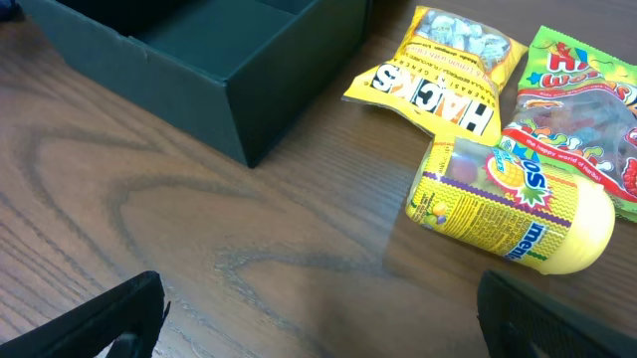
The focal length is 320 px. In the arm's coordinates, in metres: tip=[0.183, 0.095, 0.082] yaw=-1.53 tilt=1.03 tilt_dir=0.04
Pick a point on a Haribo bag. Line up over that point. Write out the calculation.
Haribo bag: pixel (571, 130)
Spot straight below the gripper: (316, 340)
Offset right in the picture ≈ 0.175 m
Offset up in the picture ≈ 0.128 m
Picture right, in the arm's axes = (cos(yaw), sin(yaw)) = (cos(-1.53), sin(-1.53)) = (0.041, -0.999)
Picture up, in the arm's axes = (-sin(yaw), cos(yaw)) = (0.999, 0.041)
Move = offset right * picture right + offset up * picture up = 0.175 * (0.041, -0.999) + 0.128 * (0.999, 0.041) = (0.135, -0.170) m
New position = tip + move = (0.183, 0.095) + (0.135, -0.170) = (0.318, -0.075) m
Distance to move = sqrt(0.135^2 + (-0.170)^2) = 0.217 m
Lined up already (within 0.02 m)? 0.217 >= 0.02, so no
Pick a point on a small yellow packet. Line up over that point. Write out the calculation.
Small yellow packet: pixel (439, 84)
Spot straight below the gripper: (316, 340)
Offset right in the picture ≈ 0.088 m
Offset up in the picture ≈ 0.163 m
Picture right, in the arm's axes = (cos(yaw), sin(yaw)) = (cos(-1.53), sin(-1.53)) = (0.041, -0.999)
Picture up, in the arm's axes = (-sin(yaw), cos(yaw)) = (0.999, 0.041)
Move = offset right * picture right + offset up * picture up = 0.088 * (0.041, -0.999) + 0.163 * (0.999, 0.041) = (0.166, -0.081) m
New position = tip + move = (0.183, 0.095) + (0.166, -0.081) = (0.349, 0.014) m
Distance to move = sqrt(0.166^2 + (-0.081)^2) = 0.185 m
Lined up already (within 0.02 m)? 0.185 >= 0.02, so no
